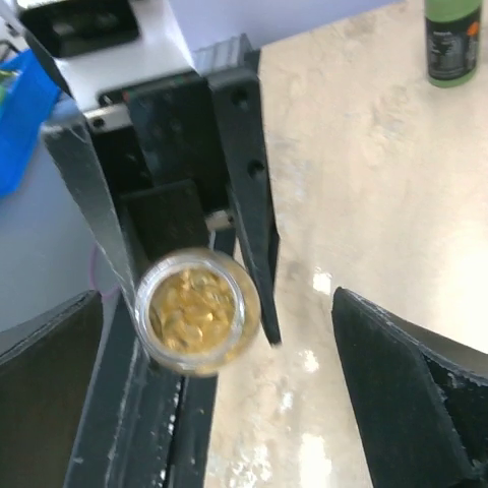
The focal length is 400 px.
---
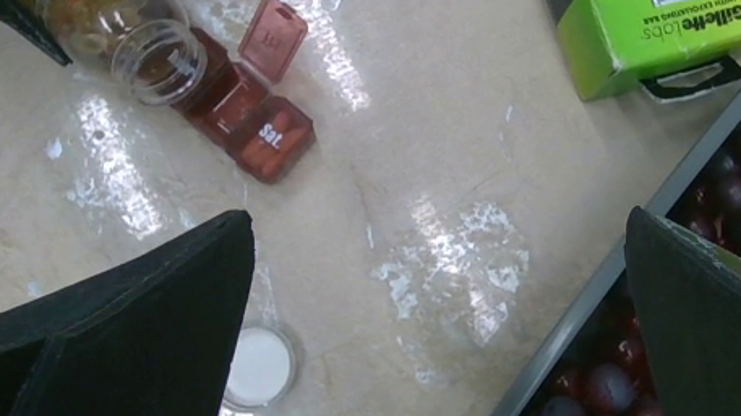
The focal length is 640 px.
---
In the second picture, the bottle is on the left.
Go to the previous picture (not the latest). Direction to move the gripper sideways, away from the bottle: left.
